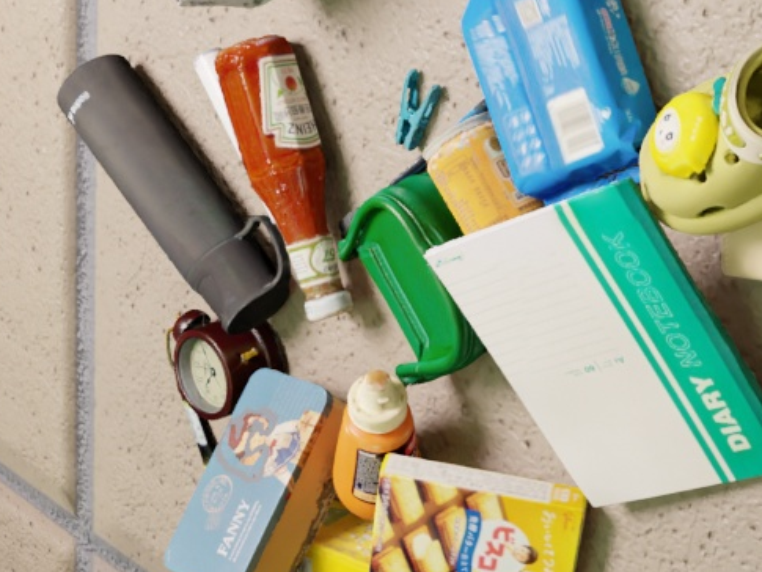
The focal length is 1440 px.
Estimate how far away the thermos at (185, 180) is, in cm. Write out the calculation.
Edge pixels: (74, 69), (279, 311)
Real span across the line of sight: about 24.9 cm
Span in the image = sqrt((279 - 74)^2 + (311 - 69)^2) = 317 px
Depth = focal length * real span / span in the image = 1440 * 24.9 / 317 = 113.1 cm
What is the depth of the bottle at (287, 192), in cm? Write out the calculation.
Edge pixels: (247, 41), (327, 318)
Real span across the line of sight: about 20.8 cm
Span in the image = sqrt((327 - 247)^2 + (318 - 41)^2) = 288 px
Depth = focal length * real span / span in the image = 1440 * 20.8 / 288 = 104.0 cm
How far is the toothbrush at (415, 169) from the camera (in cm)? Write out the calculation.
Edge pixels: (343, 230), (486, 106)
Real span across the line of sight: about 13.0 cm
Span in the image = sqrt((486 - 343)^2 + (230 - 106)^2) = 189 px
Depth = focal length * real span / span in the image = 1440 * 13.0 / 189 = 99.0 cm
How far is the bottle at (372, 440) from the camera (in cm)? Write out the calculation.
Edge pixels: (391, 374), (361, 519)
Real span across the line of sight: about 10.4 cm
Span in the image = sqrt((391 - 361)^2 + (519 - 374)^2) = 148 px
Depth = focal length * real span / span in the image = 1440 * 10.4 / 148 = 101.2 cm
